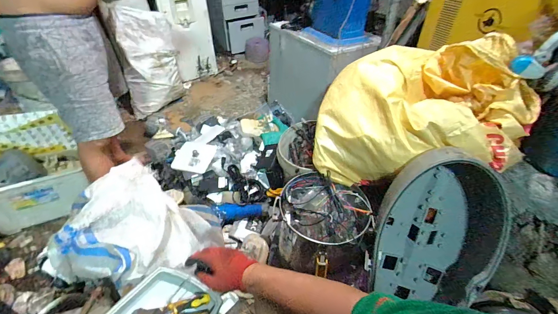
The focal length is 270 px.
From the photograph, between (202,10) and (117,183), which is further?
(202,10)

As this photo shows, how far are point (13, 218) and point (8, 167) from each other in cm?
21.7

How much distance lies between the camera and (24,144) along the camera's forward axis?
3.867ft

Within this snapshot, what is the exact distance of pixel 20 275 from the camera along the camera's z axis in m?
1.031

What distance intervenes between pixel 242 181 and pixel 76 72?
0.740 m

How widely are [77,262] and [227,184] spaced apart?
642 mm

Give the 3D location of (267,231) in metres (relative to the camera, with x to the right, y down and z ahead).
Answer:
(-0.051, 0.322, 1.170)

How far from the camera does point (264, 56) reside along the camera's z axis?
2.615 metres

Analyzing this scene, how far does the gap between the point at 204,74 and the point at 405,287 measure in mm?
2075

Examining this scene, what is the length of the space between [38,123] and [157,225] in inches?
34.54

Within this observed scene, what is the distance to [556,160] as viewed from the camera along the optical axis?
0.790 metres

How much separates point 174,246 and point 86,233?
224 millimetres

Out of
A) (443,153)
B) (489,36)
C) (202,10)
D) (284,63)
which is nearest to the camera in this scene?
(443,153)

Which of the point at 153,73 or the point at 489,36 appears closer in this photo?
the point at 489,36

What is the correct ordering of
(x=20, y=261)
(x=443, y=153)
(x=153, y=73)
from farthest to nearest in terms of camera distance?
(x=153, y=73) > (x=20, y=261) > (x=443, y=153)

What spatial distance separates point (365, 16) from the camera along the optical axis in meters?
1.238

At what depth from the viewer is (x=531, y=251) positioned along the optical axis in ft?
2.833

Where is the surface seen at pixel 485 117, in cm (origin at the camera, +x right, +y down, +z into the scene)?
(57.9, -11.0, 75.9)

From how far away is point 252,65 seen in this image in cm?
260.2

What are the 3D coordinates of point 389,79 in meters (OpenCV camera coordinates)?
(0.337, -0.236, 0.827)

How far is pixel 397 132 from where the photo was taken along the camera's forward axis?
76.8 cm

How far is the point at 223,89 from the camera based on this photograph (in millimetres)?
2160

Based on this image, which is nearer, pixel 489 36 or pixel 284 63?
pixel 489 36
